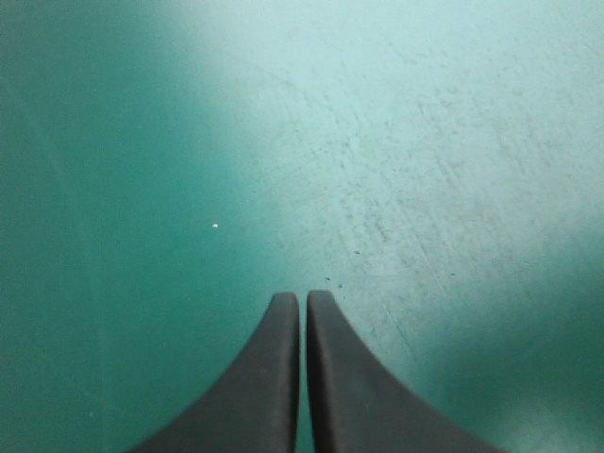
Query: Check the photo: how much farther is point [600, 71] than point [541, 293]?
A: 63 millimeters B: 93 millimeters C: 136 millimeters D: 200 millimeters
Result: A
Query: Check the photo: how much farther is point [171, 40] than point [56, 332]?
A: 58 millimeters B: 103 millimeters C: 33 millimeters D: 18 millimeters
Result: B
Query: Check the photo: how much farther is point [158, 36] than point [251, 175]?
A: 171 millimeters B: 110 millimeters C: 71 millimeters
Result: C
Query: Determine whether point [71, 345] is located at a distance greater than 200 millimeters from the camera.
A: No B: Yes
Result: B
